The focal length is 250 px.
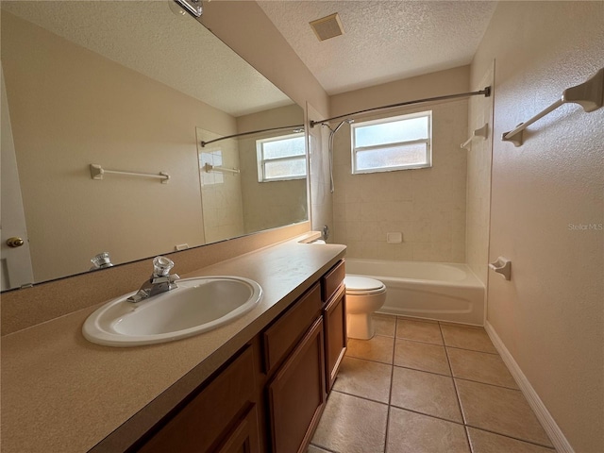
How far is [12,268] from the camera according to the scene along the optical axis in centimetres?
63

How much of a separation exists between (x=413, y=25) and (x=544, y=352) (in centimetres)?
223

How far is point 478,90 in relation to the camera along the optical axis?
2219 millimetres

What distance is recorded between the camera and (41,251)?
688 millimetres

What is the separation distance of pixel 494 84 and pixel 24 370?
2.66 meters

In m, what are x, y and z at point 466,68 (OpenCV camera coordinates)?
(1.64, -1.57, 2.49)

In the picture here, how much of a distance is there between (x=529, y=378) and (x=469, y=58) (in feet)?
8.64

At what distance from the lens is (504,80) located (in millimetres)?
1622

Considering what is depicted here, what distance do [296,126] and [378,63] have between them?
105 cm

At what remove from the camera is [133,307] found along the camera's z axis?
2.44ft

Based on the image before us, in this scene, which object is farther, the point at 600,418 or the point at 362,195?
the point at 362,195

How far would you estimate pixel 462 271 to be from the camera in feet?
8.25

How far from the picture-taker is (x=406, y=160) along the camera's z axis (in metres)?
2.83

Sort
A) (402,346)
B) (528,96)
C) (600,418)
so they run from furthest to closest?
(402,346) → (528,96) → (600,418)

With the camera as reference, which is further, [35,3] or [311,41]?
[311,41]

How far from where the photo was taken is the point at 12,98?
2.07 ft

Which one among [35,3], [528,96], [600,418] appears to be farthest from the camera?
[528,96]

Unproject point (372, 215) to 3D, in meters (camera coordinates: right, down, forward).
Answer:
(0.84, -0.13, 2.98)

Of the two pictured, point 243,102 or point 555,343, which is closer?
point 555,343

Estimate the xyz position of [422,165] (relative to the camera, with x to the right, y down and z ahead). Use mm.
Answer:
(1320, -668, 2738)

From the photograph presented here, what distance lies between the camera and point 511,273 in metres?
1.52

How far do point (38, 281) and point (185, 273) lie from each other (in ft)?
1.56

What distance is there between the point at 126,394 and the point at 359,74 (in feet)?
9.61
